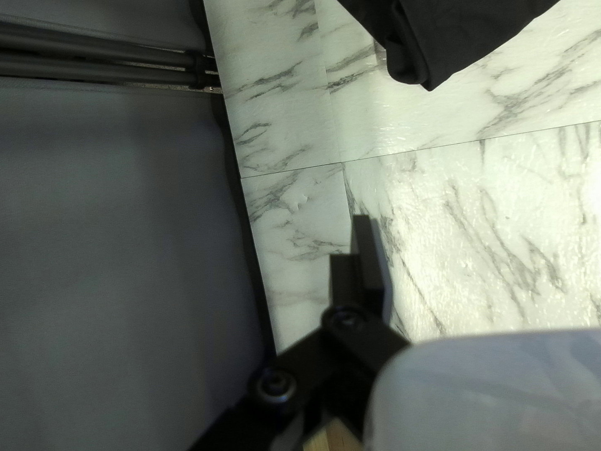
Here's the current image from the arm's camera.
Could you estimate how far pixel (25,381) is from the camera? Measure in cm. 38.4 cm
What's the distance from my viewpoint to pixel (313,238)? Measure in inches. 25.4 in
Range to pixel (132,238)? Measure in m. 0.504 m
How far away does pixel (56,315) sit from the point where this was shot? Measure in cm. 41.5 cm
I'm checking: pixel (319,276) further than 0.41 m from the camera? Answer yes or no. Yes
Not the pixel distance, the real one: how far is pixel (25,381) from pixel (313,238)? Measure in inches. 14.9 in
